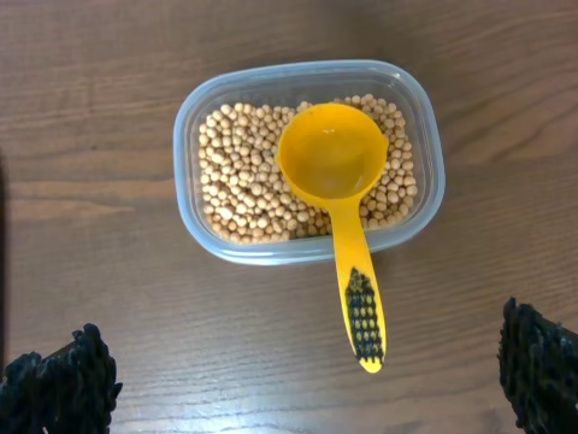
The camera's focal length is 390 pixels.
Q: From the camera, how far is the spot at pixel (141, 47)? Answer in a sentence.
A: Along the camera's viewing axis, the spot at pixel (141, 47) is 32.3 cm out.
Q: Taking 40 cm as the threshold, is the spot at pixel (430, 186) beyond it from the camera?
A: no
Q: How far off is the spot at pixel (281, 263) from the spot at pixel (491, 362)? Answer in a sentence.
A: A straight line from the spot at pixel (491, 362) to the spot at pixel (281, 263) would be 18.3 cm long.
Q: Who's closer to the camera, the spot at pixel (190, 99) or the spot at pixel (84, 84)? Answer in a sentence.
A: Between the spot at pixel (190, 99) and the spot at pixel (84, 84), the one closer to the camera is the spot at pixel (190, 99).
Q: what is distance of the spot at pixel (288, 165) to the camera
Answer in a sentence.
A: The estimated depth of the spot at pixel (288, 165) from the camera is 23.9 cm.
